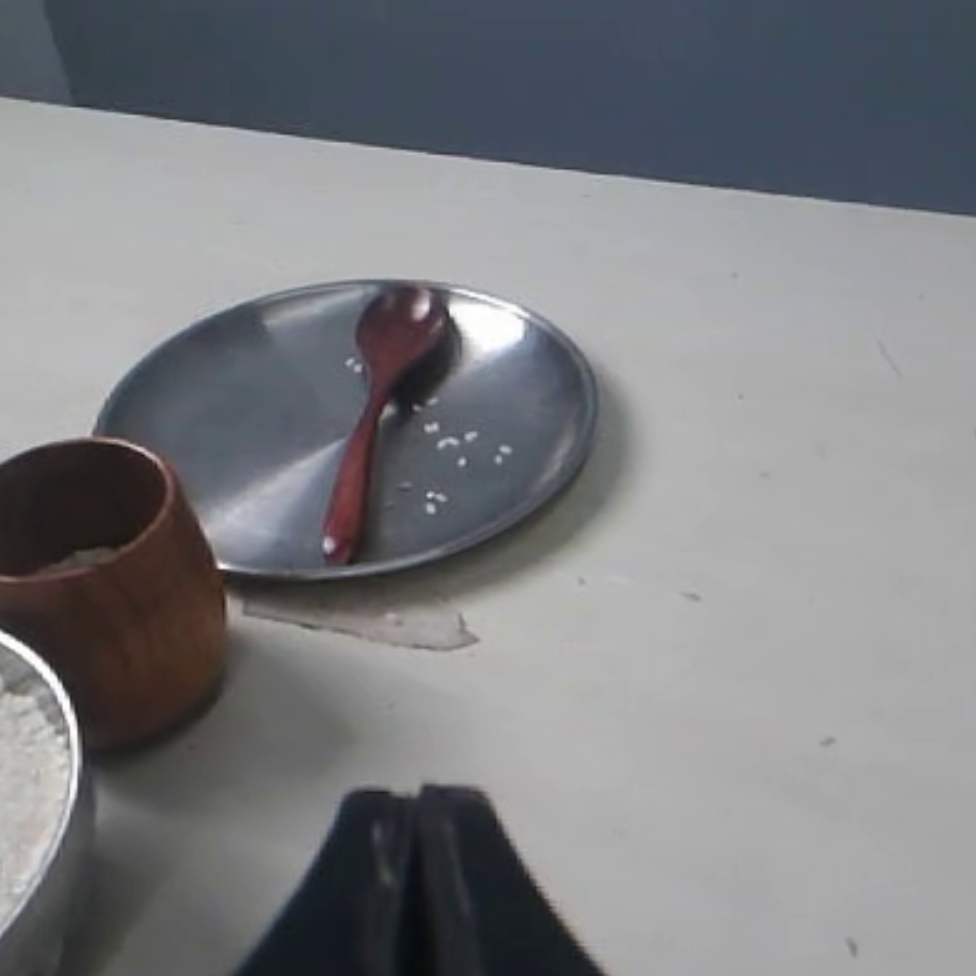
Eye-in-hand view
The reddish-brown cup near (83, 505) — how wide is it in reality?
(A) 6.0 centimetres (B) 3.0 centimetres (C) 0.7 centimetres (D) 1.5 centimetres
(A) 6.0 centimetres
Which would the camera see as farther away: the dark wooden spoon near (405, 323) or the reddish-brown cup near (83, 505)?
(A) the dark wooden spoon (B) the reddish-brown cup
(A) the dark wooden spoon
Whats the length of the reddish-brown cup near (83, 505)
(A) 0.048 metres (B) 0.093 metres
(B) 0.093 metres
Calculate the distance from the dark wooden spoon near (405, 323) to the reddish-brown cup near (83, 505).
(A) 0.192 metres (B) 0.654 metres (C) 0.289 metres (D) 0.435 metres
(A) 0.192 metres
